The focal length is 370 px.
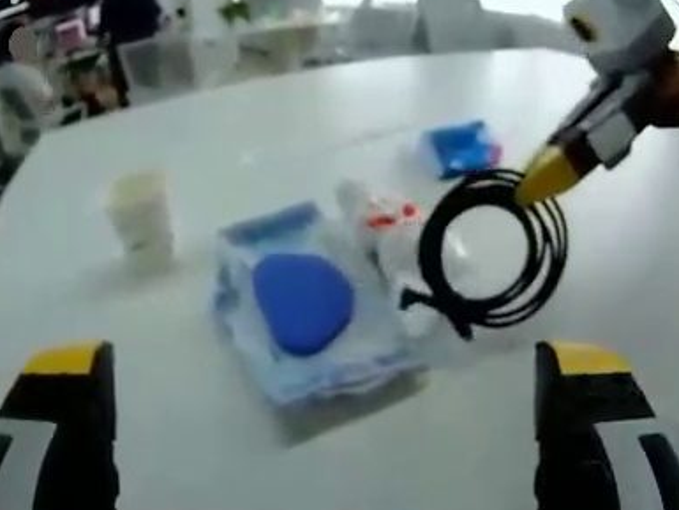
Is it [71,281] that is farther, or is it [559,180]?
[71,281]

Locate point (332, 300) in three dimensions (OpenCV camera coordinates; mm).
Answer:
(-5, 36, 288)

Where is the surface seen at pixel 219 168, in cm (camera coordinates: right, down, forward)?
(-17.2, -12.1, 50.6)

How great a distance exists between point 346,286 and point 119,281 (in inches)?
8.58

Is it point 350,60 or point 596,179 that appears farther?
point 350,60

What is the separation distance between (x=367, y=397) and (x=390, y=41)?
8.894ft

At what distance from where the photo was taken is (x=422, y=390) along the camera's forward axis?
0.769 feet

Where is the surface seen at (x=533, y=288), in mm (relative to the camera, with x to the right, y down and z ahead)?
(169, 35, 297)

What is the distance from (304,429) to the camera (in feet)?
0.706

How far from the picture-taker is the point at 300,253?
0.332 metres

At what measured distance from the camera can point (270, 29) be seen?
273.6 centimetres

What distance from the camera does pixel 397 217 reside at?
301mm

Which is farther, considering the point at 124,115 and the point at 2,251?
the point at 124,115

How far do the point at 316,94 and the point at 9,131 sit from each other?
2869 millimetres

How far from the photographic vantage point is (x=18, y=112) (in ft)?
5.451

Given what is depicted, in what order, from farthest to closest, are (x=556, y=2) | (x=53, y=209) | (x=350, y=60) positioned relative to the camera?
(x=350, y=60)
(x=556, y=2)
(x=53, y=209)

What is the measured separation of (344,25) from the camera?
2.602 metres

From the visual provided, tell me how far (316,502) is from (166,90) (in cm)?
211.9

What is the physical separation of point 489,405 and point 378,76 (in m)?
0.931

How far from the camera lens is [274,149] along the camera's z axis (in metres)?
0.553

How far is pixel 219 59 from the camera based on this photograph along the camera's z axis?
256.9 cm

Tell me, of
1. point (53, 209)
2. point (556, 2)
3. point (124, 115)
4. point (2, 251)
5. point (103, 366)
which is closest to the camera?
point (103, 366)

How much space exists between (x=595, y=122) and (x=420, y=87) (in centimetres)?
73.8
